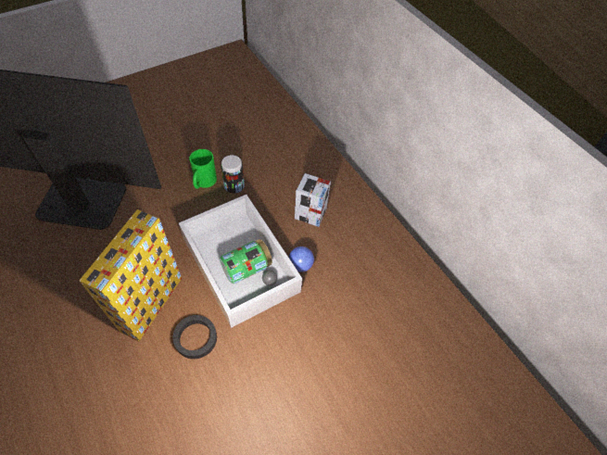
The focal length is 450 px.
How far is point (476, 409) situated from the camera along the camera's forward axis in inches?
39.98

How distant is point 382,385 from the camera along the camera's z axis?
3.389ft

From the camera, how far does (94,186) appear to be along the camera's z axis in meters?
1.308

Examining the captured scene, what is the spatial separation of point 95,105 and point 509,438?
1154 mm

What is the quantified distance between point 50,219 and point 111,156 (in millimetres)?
316

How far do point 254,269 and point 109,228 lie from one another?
446 mm

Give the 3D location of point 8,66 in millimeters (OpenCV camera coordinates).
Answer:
(-916, -500, 1378)

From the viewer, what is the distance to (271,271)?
1146 mm

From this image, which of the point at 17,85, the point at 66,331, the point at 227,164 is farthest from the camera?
the point at 227,164

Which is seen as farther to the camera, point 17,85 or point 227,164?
point 227,164

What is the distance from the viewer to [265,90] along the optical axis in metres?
1.601

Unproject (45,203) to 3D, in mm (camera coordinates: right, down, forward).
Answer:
(-740, -69, 1265)

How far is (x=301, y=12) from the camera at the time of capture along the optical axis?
1.373 m

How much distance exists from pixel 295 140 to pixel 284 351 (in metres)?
0.706

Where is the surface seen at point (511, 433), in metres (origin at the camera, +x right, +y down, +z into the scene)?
(0.456, 0.453, 0.990)

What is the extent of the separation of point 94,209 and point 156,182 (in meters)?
0.250

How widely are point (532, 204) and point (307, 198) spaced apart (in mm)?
529

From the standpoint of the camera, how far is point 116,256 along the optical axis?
88.2cm

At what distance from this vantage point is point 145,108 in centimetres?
152.0

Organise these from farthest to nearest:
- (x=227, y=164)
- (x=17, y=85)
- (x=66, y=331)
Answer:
(x=227, y=164), (x=66, y=331), (x=17, y=85)

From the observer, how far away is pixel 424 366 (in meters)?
1.065
